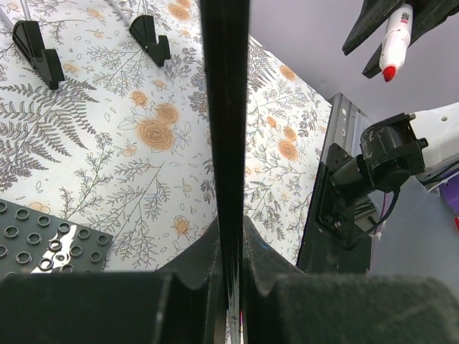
<question>what's the forward distance to the marker from the fingertips along the tool axis</question>
<answer>~1.1 inches.</answer>
<question>Tell me how far the end effector's fingertips are from the dark perforated plate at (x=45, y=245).</question>
<answer>~7.0 inches.</answer>
<question>Check whether the marker lies right of the TCP. Answer yes or no.</question>
<answer>Yes.</answer>
<question>How far do the arm's fingertips sit from the black bar?</question>
<answer>~3.9 inches.</answer>
